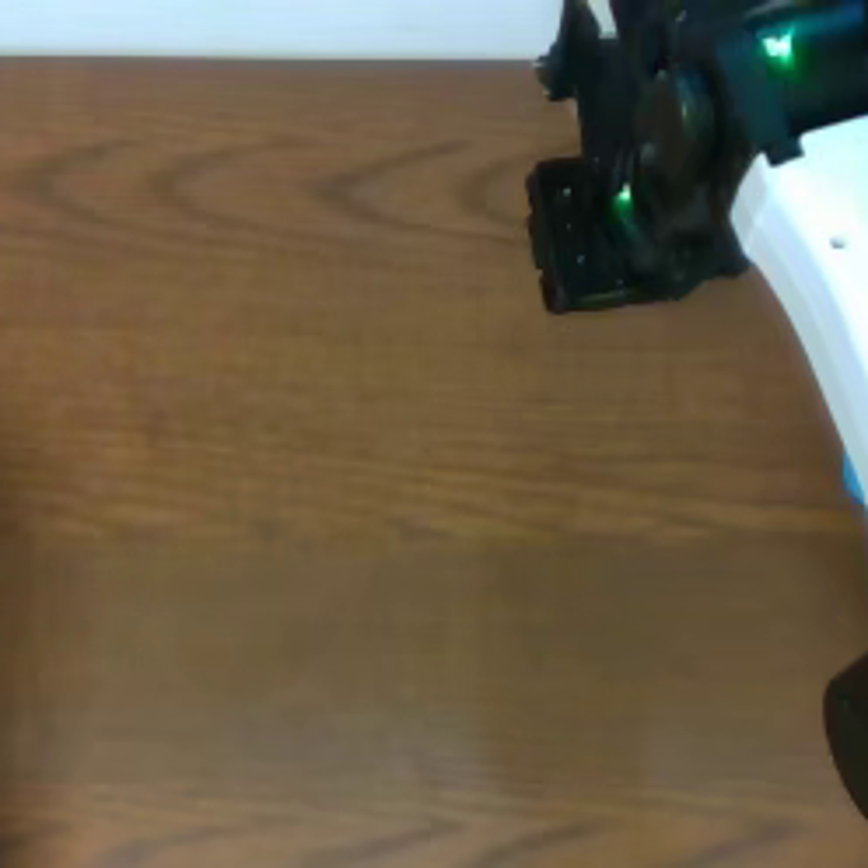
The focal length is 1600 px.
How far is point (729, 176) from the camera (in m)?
0.593
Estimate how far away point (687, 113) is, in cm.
58.2
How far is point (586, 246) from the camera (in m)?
0.743
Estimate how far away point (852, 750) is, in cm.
61.5
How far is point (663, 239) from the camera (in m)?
0.703
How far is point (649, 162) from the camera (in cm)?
67.9
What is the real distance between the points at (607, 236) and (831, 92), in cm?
17.2
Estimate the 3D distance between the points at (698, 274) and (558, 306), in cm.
7.0
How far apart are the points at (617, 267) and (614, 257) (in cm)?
0.8
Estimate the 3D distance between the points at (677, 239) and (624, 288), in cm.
5.2
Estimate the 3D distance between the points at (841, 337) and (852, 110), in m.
0.082
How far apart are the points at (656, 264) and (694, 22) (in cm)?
12.2
